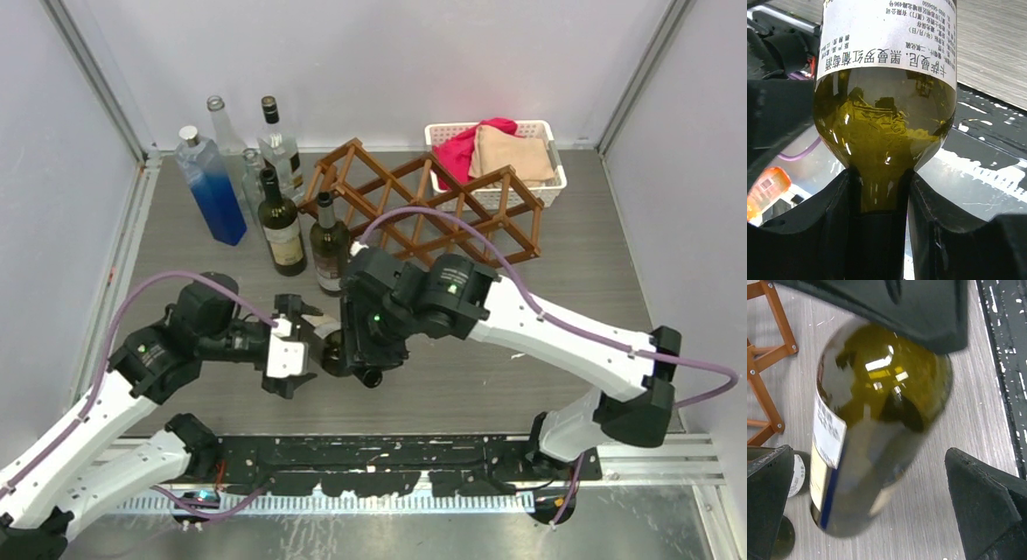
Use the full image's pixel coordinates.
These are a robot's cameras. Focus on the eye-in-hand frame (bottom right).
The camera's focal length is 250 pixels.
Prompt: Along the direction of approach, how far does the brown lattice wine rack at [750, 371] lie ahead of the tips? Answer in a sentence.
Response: The brown lattice wine rack at [750, 371] lies ahead of the gripper tips, along the gripper axis, by 22.8 cm.

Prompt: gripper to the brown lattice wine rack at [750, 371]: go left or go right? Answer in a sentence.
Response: For alignment with the brown lattice wine rack at [750, 371], the direction of travel is left.

